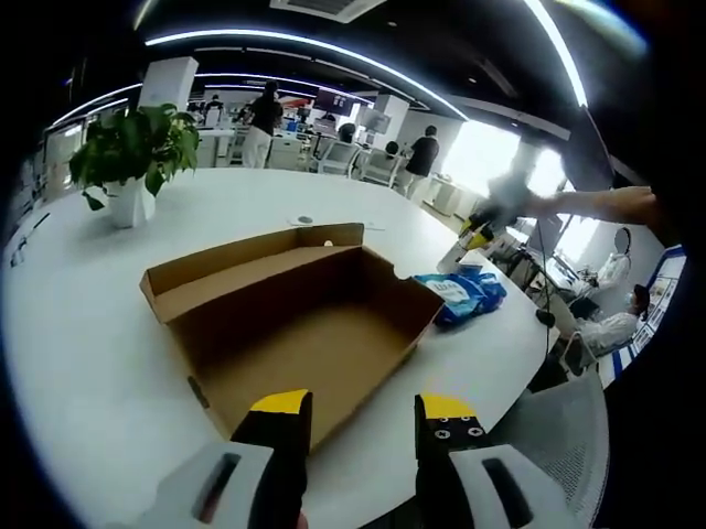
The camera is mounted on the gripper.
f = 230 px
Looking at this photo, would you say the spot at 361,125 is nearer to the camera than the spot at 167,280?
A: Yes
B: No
B

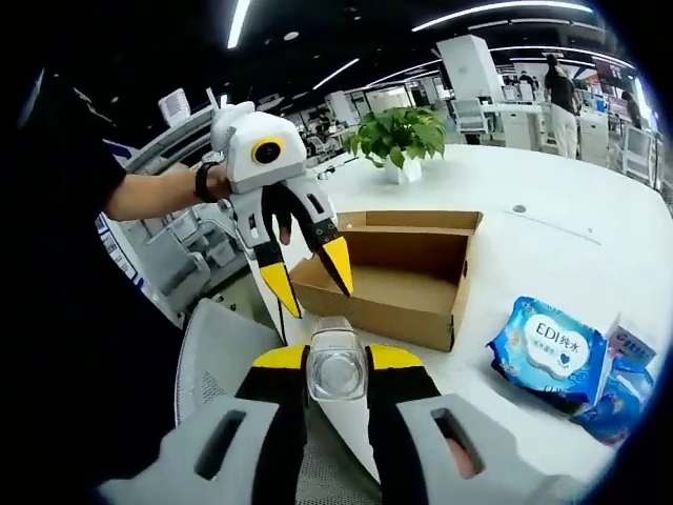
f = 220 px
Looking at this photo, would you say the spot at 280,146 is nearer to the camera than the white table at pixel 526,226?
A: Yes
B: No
A

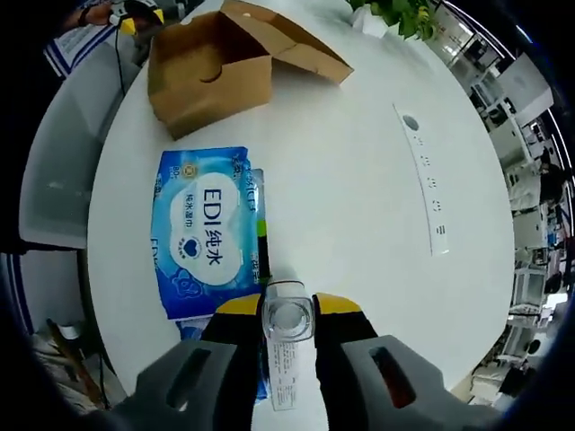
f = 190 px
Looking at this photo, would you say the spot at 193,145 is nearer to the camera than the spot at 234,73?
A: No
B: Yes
A

